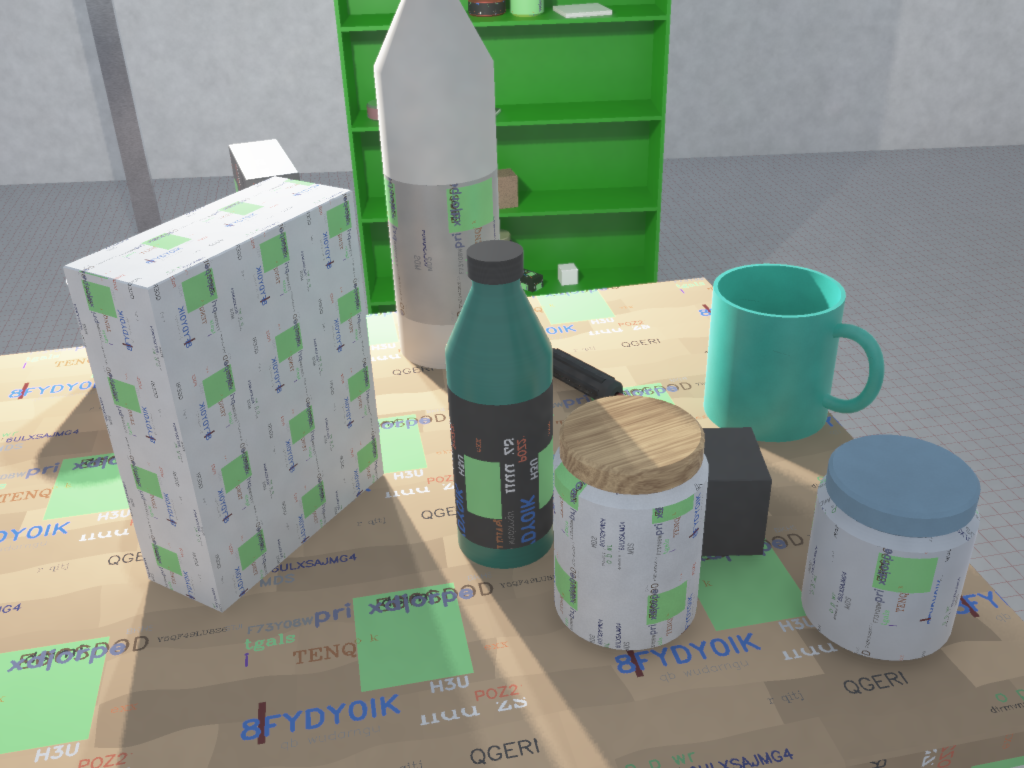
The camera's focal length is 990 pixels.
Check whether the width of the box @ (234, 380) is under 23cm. Yep.
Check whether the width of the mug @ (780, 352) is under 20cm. Yep.
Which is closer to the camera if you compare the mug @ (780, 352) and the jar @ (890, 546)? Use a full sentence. When the mug @ (780, 352) and the jar @ (890, 546) are compared by distance to the camera, the closer is the jar.
